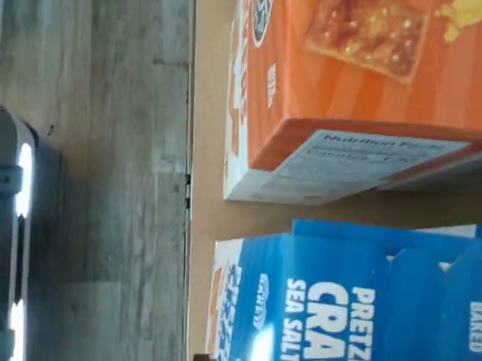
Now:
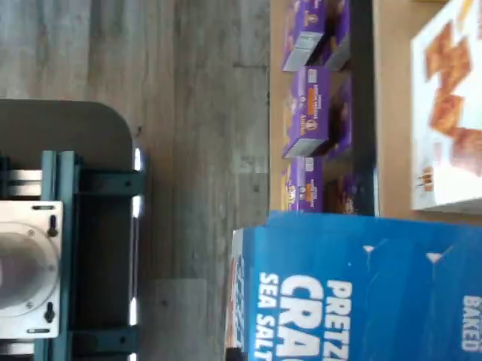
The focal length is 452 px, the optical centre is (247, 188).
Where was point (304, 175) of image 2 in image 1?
hidden
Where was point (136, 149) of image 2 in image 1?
[25, 144]
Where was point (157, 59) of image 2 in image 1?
[72, 53]
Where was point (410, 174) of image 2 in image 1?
[224, 162]
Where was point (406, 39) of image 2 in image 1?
[226, 22]
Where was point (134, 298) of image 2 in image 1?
[20, 302]
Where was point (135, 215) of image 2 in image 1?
[22, 214]
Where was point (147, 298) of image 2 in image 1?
[58, 304]
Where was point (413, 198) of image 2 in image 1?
[223, 187]
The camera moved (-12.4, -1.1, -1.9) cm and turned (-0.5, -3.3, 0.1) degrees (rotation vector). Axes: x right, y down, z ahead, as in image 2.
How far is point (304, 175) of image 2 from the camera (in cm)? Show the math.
Match in image 1: hidden, so can't triangulate
Depth by eye ≈ 80.7 cm
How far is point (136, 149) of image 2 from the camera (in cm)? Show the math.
Match in image 1: (25, 144)
Lens distortion: small
Corrected for the turn = (25, 144) rotated by (0.5, 3.3, -0.1) degrees = (56, 142)
Parallax in x = 56 − 136 = -80 px
Pixels from centre = 56 − 247 = -191 px
Depth = (focal length × move right − pixels from centre × move ahead) ÷ parallax = (452 × (-12.4) − (-191) × (-1.9)) ÷ (-80) = (-5604.8 − 362.9) ÷ (-80) = -5967.7 ÷ (-80) = 74.6 cm
